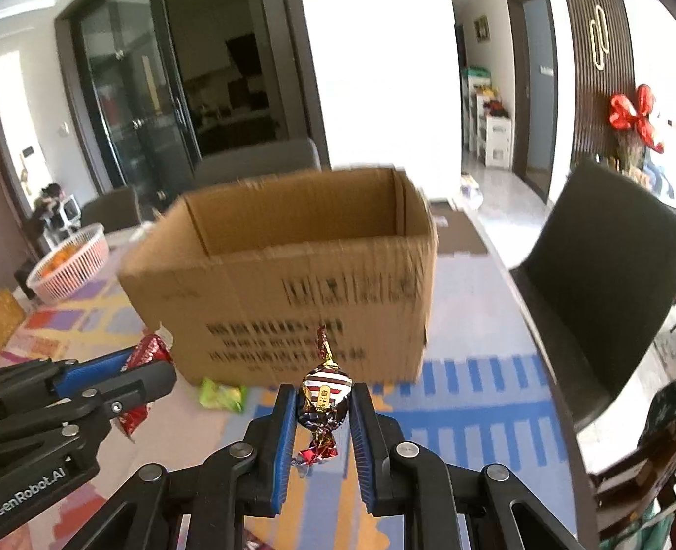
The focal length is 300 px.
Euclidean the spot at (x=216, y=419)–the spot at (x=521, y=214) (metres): 2.50
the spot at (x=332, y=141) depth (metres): 1.27
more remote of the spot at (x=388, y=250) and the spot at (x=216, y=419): spot at (x=216, y=419)
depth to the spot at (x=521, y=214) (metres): 2.08
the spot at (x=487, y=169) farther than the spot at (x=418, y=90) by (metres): 1.89
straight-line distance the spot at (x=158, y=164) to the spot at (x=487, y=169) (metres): 3.13
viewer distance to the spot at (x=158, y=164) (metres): 1.54
